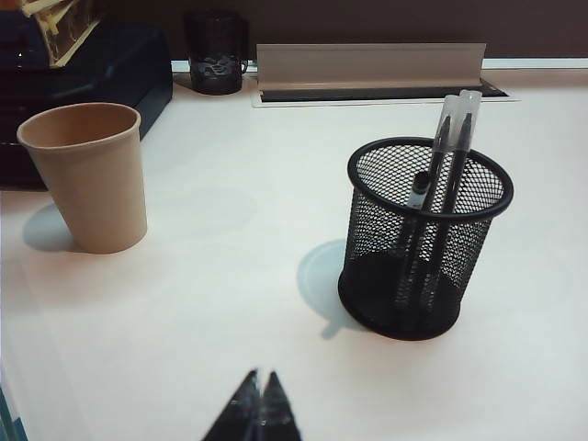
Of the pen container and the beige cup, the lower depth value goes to the pen container.
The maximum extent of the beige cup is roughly 108 mm.
